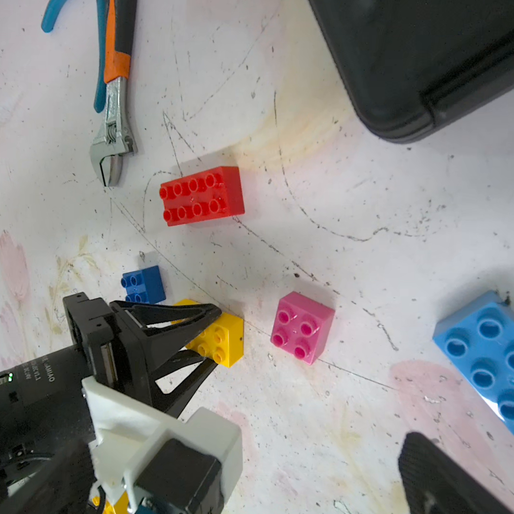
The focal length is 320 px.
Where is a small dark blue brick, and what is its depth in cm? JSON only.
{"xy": [144, 284], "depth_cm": 29.3}
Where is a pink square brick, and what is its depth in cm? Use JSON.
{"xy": [301, 325], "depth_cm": 19.9}
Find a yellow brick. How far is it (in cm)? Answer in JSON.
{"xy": [229, 333], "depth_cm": 24.3}
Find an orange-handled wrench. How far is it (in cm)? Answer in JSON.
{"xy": [111, 89], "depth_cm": 27.7}
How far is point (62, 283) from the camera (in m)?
0.429
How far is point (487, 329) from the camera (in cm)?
14.6
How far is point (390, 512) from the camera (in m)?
0.215
